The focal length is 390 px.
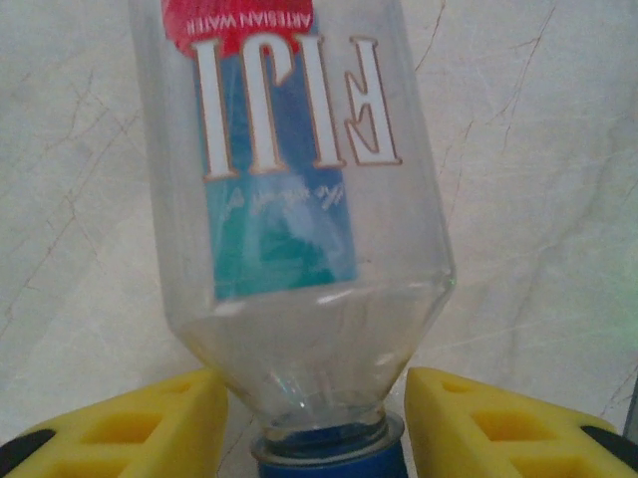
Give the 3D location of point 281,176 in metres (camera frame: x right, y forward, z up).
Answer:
(-0.005, 0.062, 0.010)

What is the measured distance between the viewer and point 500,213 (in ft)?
0.424

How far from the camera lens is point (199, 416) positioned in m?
0.073

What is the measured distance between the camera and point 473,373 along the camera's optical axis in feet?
0.383

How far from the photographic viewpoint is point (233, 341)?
0.219 feet

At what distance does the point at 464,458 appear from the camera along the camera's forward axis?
60 millimetres

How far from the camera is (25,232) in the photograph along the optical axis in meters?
0.102

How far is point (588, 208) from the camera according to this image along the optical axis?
0.137 m

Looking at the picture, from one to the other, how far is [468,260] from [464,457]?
2.90 inches

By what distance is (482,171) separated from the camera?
0.131m

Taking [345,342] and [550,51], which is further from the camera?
[550,51]

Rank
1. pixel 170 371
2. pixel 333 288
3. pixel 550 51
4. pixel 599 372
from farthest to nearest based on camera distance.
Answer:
pixel 550 51 → pixel 599 372 → pixel 170 371 → pixel 333 288

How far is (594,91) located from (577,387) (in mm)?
109

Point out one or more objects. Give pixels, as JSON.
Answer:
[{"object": "clear bottle", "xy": [300, 199]}]

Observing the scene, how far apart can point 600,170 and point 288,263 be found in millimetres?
137

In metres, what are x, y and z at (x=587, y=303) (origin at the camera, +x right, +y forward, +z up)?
(0.091, 0.129, -0.021)

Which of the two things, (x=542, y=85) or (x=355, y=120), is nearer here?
(x=355, y=120)

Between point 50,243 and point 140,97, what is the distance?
4.9 cm
